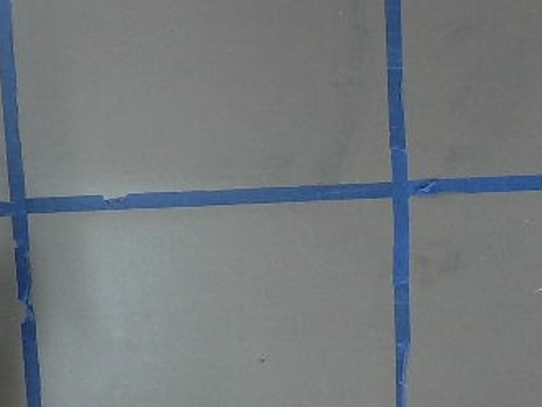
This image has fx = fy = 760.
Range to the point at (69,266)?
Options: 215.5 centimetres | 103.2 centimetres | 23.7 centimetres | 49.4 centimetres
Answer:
49.4 centimetres
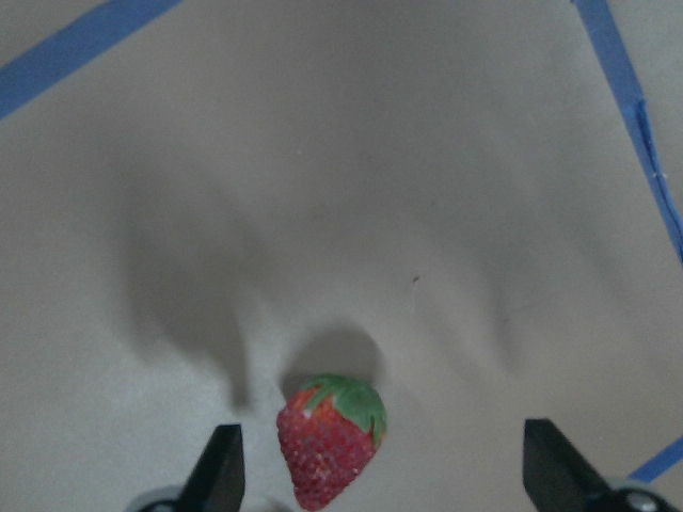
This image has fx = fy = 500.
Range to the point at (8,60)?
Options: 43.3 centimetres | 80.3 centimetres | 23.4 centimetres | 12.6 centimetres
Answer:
12.6 centimetres
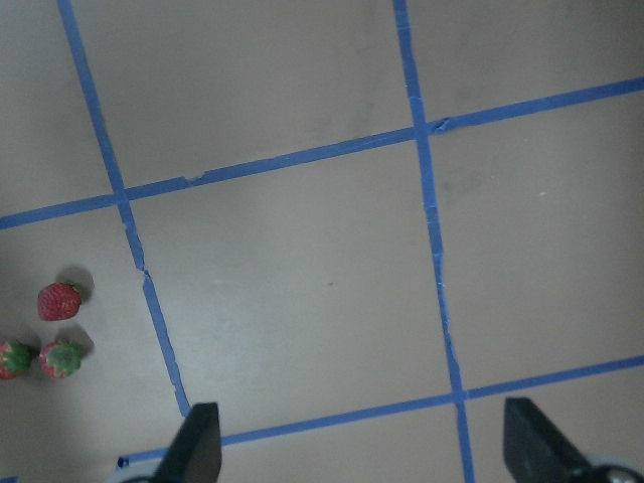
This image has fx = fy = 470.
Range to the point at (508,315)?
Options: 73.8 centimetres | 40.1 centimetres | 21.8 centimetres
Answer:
40.1 centimetres
